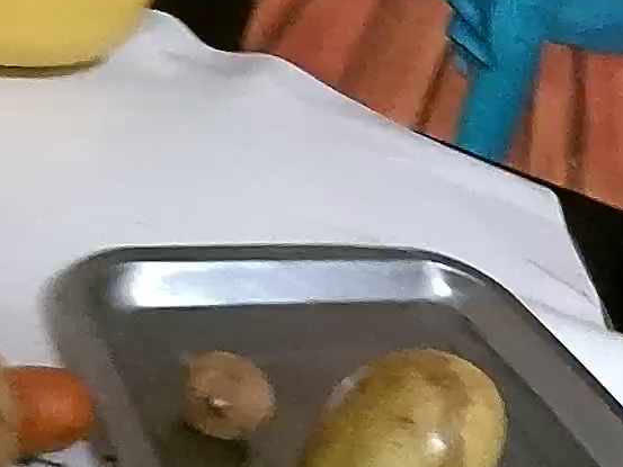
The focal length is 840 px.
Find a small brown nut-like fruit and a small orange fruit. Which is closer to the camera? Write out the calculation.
Small brown nut-like fruit: at (229, 396), depth ≈ 24.8 cm
Small orange fruit: at (54, 407), depth ≈ 22.4 cm
Compare the depths: 22.4 < 24.8
Closer to the camera: small orange fruit
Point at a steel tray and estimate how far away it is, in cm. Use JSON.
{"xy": [257, 272], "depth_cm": 33.1}
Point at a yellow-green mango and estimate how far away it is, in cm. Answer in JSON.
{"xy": [403, 447], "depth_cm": 21.7}
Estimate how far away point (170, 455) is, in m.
0.250
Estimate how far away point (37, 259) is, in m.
0.317
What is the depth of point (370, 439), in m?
0.220
